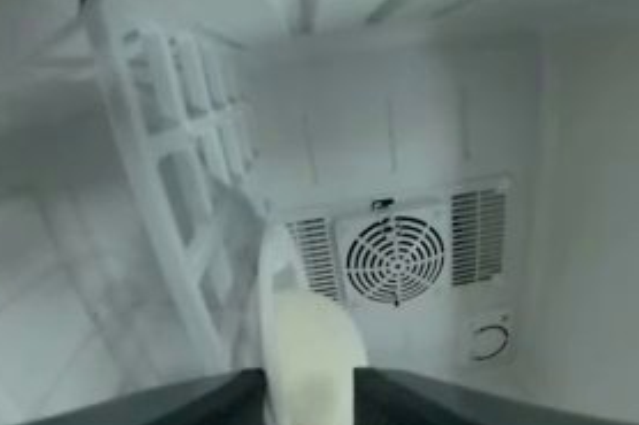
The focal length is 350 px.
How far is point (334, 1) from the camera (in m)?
0.114
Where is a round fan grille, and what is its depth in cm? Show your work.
Position in the image: (394, 260)
Edge pixels: (345, 260), (444, 260)
Span in pixels = 444 - 345 = 99 px
Actual span ≈ 8.1 cm
Distance from the camera = focal length · actual span / span in pixels = 350 · 8.1 / 99 = 28.6 cm
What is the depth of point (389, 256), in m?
0.261
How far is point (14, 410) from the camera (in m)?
0.149
